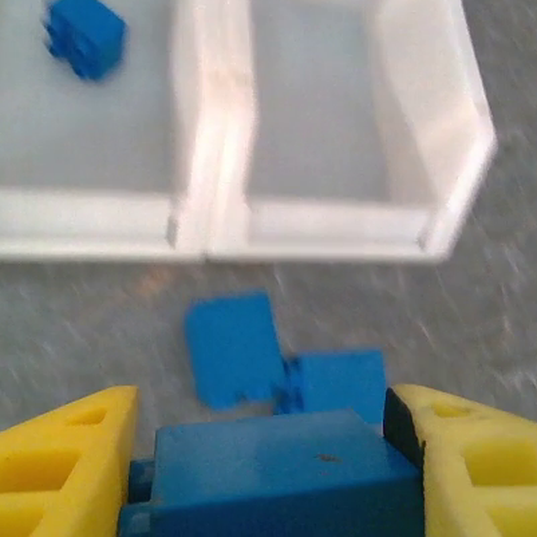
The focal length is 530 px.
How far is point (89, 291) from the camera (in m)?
0.233
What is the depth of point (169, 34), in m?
0.283
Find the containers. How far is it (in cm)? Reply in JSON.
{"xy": [208, 98], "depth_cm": 19.3}
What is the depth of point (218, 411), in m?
0.233
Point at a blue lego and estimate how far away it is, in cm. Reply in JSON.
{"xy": [273, 486], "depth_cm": 7.1}
